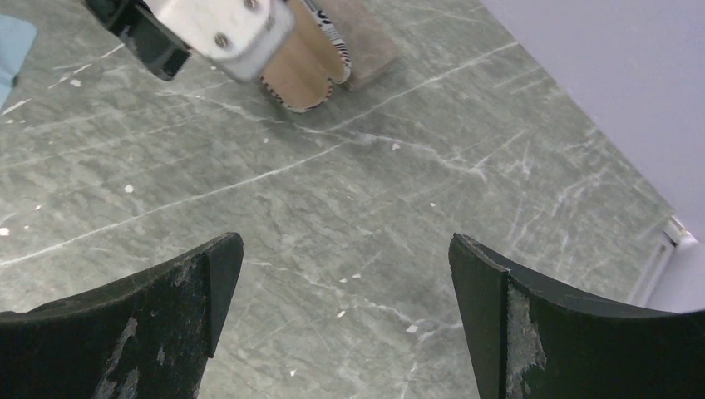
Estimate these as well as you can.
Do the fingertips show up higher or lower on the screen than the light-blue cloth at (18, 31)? The fingertips are lower in the shot.
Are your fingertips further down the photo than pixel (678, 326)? No.
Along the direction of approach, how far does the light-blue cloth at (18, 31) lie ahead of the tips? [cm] The light-blue cloth at (18, 31): 24.5 centimeters.
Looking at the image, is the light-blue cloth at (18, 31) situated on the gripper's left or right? Looks like left.
